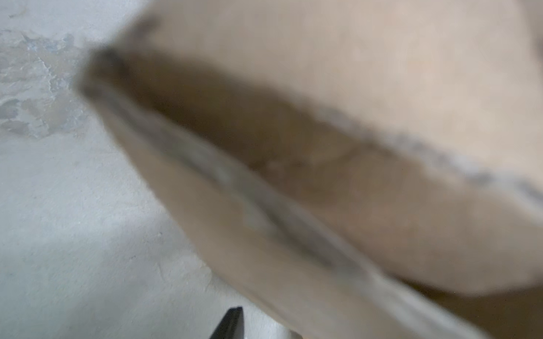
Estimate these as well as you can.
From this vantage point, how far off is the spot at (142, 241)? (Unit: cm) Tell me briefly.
About 15.4 cm.
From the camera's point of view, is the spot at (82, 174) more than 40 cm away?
no
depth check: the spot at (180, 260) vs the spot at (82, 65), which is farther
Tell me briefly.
The spot at (82, 65) is the more distant one.
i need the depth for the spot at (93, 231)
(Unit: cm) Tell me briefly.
The camera is 15.0 cm from the spot at (93, 231).
